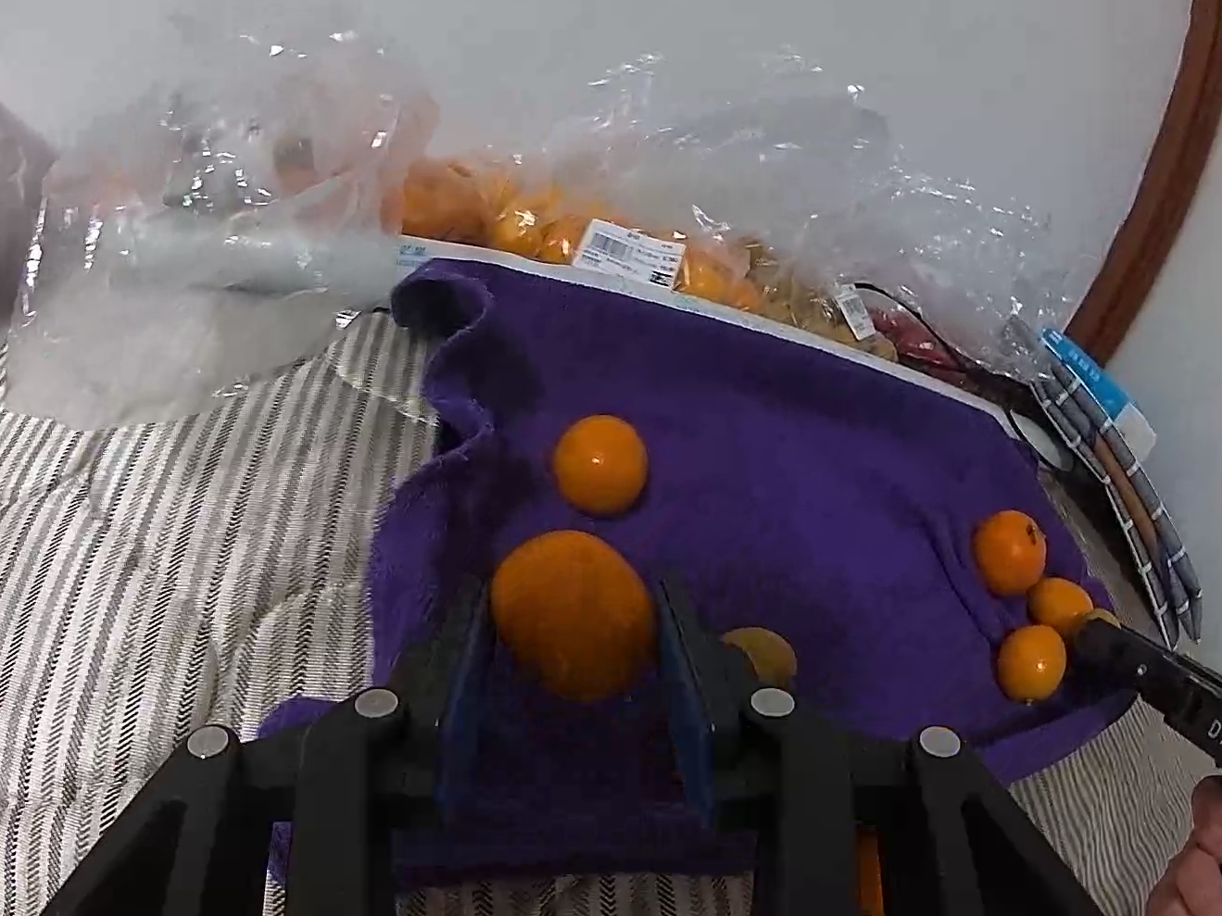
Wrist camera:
The orange at <573, 611> is approximately 3.7 centimetres in width.
The purple towel at <814, 499> and the orange at <573, 611> sit about 16.3 centimetres from each other.
The scene depth at the purple towel is 23.2 centimetres.
The depth of the orange at <573, 611> is 10.8 centimetres.
